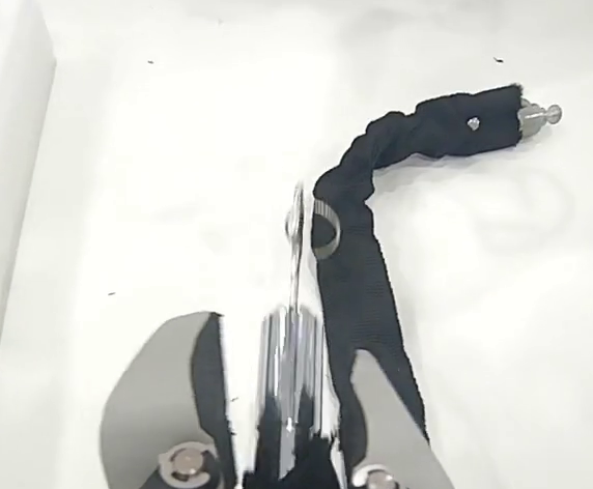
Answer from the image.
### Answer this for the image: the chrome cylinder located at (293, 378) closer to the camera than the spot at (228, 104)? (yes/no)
yes

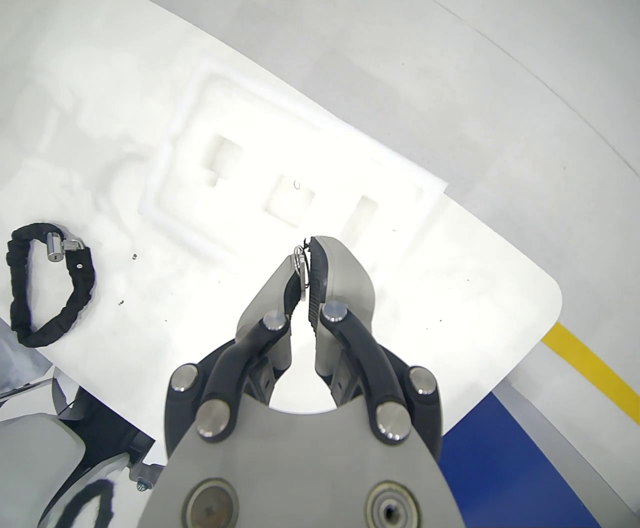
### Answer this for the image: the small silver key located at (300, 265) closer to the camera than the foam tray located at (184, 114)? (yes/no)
yes

